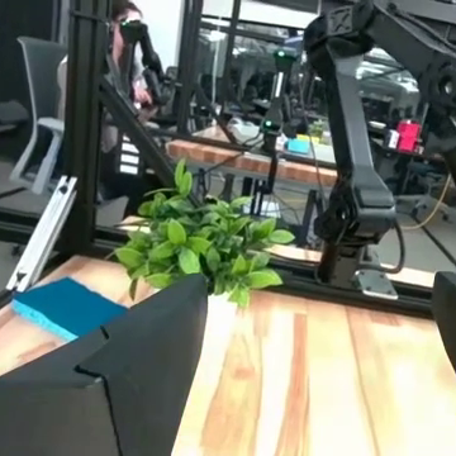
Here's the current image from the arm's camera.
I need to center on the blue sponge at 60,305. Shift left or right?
left
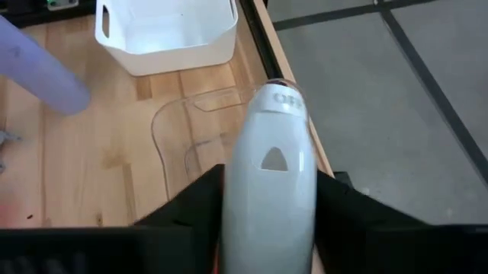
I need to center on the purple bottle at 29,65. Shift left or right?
left
